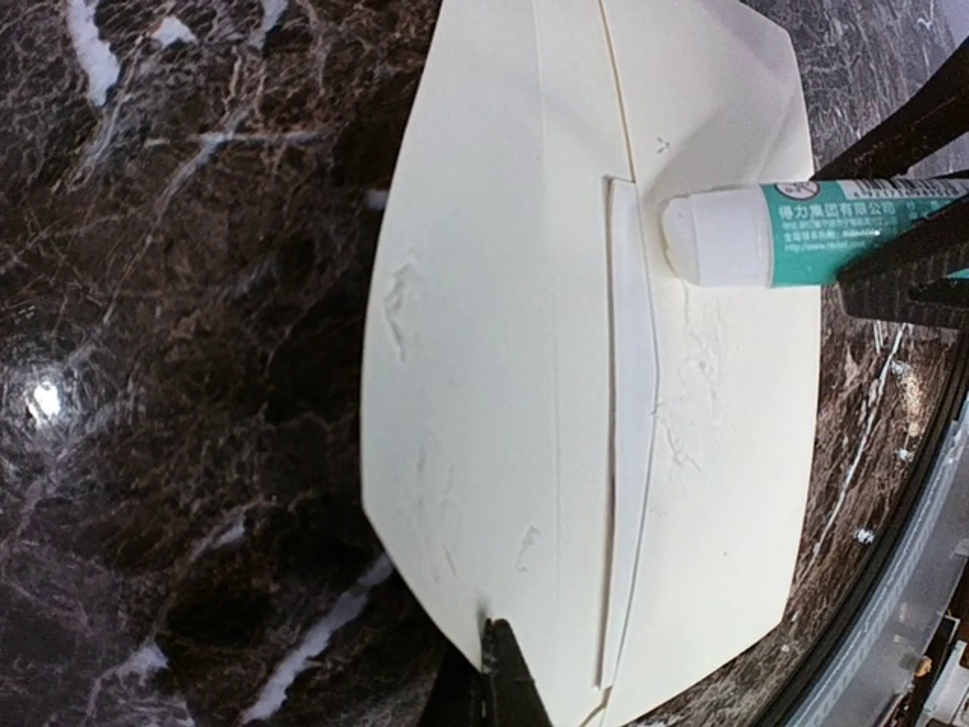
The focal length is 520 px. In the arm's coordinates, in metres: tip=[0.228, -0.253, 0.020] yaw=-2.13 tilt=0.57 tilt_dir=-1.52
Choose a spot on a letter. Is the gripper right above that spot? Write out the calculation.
Letter: pixel (624, 455)
Where the gripper would land: (470, 627)
Error right in the picture ~ 0.038 m
Error up in the picture ~ 0.031 m
Picture right, in the arm's axes = (cos(yaw), sin(yaw)) = (cos(-2.13), sin(-2.13)) = (-0.531, -0.848)
Picture up, in the arm's axes = (-sin(yaw), cos(yaw)) = (0.848, -0.531)
Move = error right * picture right + error up * picture up = 0.038 * (-0.531, -0.848) + 0.031 * (0.848, -0.531) = (0.006, -0.049) m
Target = tip + move = (0.228, -0.253) + (0.006, -0.049) = (0.234, -0.302) m
Distance to move = sqrt(0.006**2 + (-0.049)**2) = 0.049 m
Lined up (within 0.02 m)? 0.049 >= 0.02, so no
